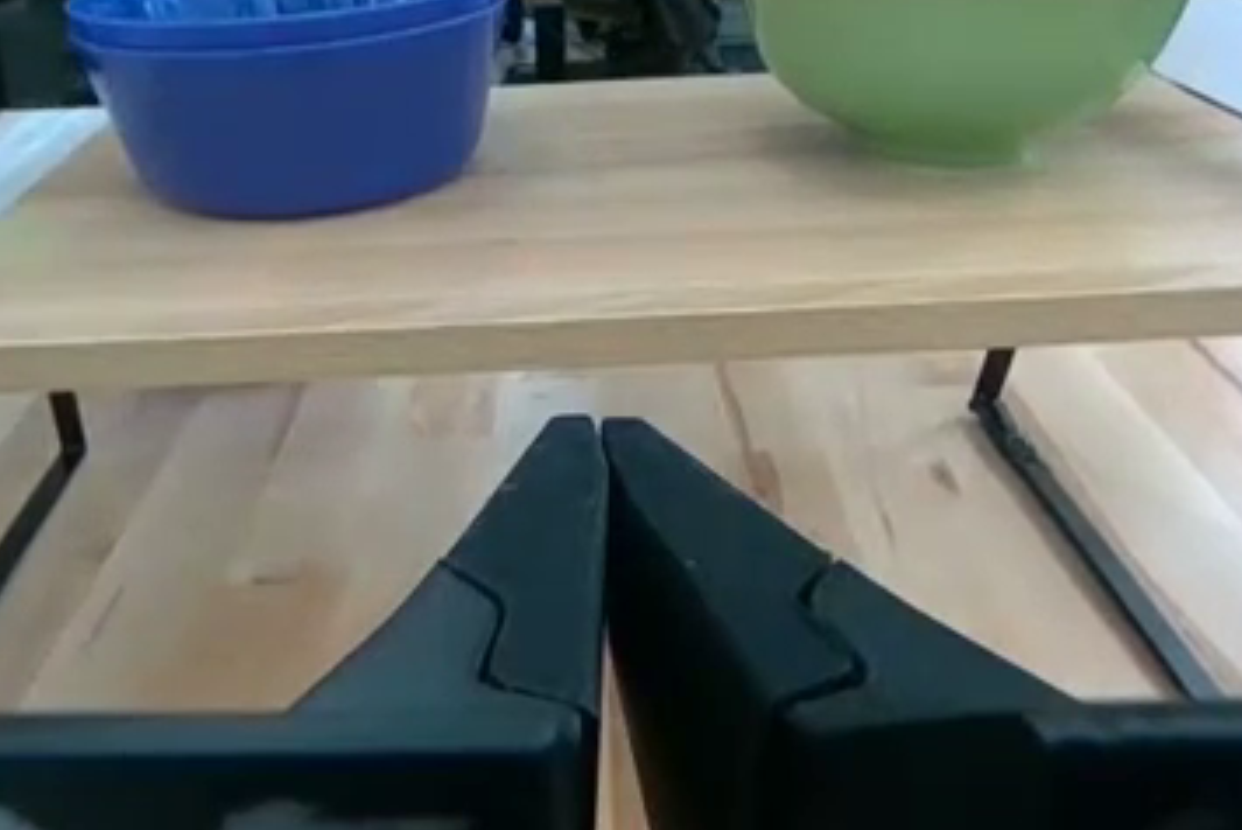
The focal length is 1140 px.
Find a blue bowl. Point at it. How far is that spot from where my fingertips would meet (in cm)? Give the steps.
Where the fingertips would meet: pixel (626, 488), depth ≈ 10.9 cm
Blue bowl: pixel (295, 131), depth ≈ 27.3 cm
Forward = object depth - fingertip depth = 27.3 - 10.9 = 16.4 cm
Right of the fingertips ≈ -6.3 cm
Down from the fingertips ≈ -5.8 cm
Total distance = sqrt(forward^2 + right^2 + down^2) = sqrt(16.4^2 + (-6.3)^2 + (-5.8)^2) = 18.5 cm
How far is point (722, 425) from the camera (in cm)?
45.3
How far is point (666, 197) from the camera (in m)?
0.28
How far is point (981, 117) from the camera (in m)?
0.27
